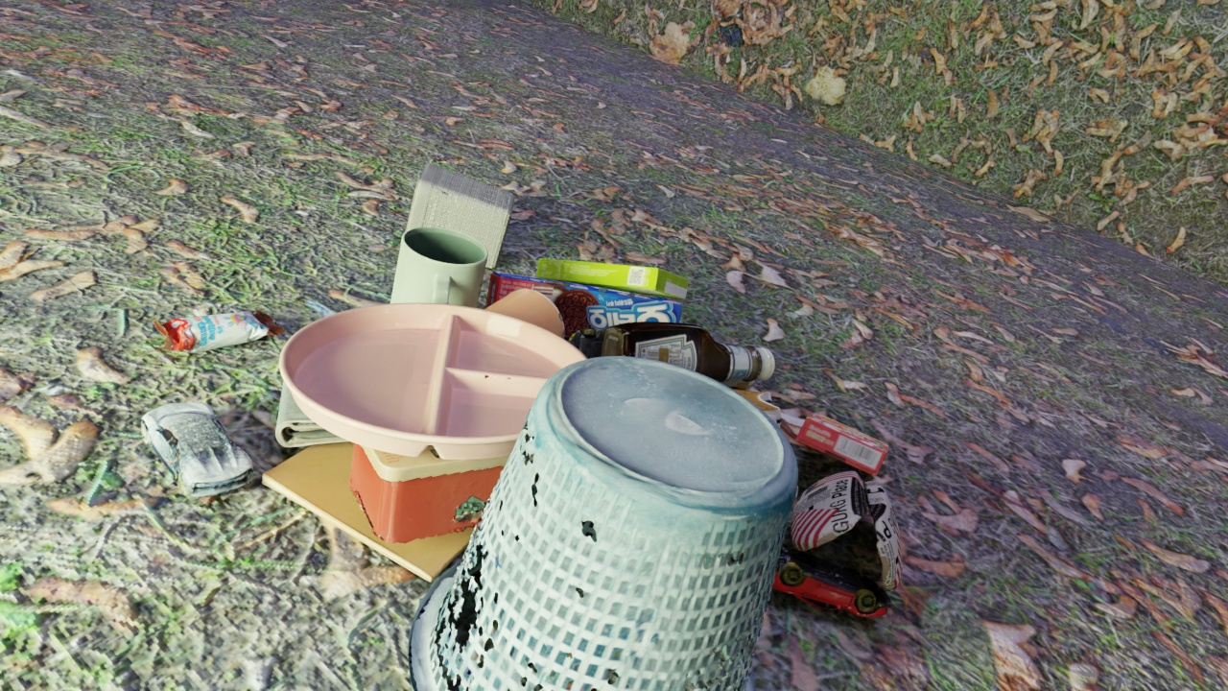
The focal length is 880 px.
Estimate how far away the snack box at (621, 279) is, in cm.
101.1
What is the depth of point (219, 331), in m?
0.76
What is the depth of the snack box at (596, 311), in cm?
94.7
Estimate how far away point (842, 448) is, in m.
0.82
